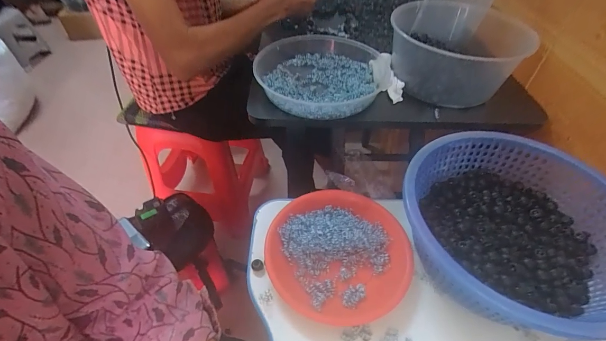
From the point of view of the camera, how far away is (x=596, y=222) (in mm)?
412

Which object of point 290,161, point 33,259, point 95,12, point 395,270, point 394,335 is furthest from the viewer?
point 290,161

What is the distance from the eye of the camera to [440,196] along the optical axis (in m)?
0.477

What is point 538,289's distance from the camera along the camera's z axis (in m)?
0.368

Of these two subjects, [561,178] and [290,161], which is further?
[290,161]

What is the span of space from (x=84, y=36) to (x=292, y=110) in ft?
8.142

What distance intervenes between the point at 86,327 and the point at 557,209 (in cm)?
58.8

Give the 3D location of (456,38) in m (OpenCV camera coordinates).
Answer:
(0.311, -0.268, 0.627)

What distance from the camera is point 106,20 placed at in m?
0.645

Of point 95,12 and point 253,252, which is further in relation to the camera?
point 95,12

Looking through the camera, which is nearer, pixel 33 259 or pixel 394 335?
pixel 33 259

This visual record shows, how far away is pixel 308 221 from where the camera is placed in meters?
0.440

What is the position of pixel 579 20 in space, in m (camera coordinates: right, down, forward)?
(0.428, -0.231, 0.478)

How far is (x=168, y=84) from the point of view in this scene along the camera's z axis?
724 millimetres

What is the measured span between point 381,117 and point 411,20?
0.245 metres

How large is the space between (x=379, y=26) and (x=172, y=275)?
701mm

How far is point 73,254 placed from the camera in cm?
24.3

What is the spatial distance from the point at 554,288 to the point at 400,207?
0.695 feet

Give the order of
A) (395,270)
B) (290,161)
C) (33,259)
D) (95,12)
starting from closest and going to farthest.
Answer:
(33,259) → (395,270) → (95,12) → (290,161)

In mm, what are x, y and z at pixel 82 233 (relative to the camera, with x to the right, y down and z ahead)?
(-181, 52, 254)

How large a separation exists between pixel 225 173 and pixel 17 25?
6.135 ft

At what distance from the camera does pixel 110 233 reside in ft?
0.924

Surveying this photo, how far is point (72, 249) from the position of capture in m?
0.242
